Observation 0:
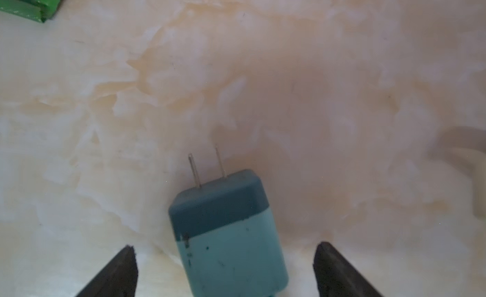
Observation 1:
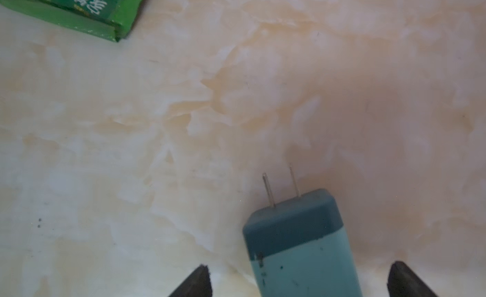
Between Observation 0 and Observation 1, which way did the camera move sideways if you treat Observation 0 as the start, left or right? Left.
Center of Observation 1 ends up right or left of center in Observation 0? Left.
